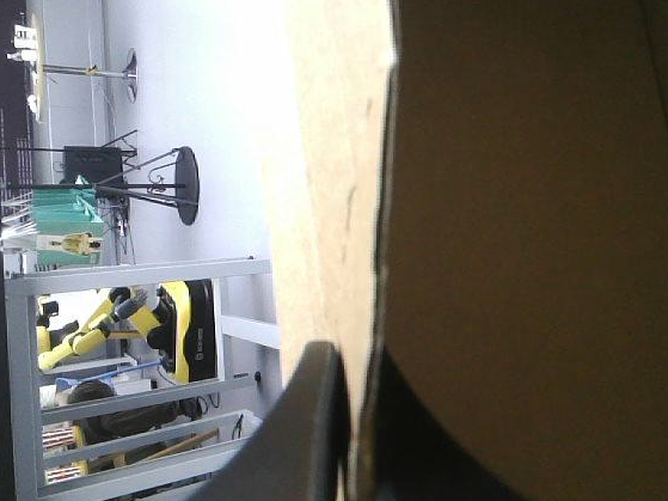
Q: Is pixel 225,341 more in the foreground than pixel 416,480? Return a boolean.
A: False
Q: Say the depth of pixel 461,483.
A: Approx. 0.2 feet.
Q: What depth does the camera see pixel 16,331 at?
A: Approx. 5.3 feet.
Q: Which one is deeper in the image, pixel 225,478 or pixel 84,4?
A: Pixel 84,4.
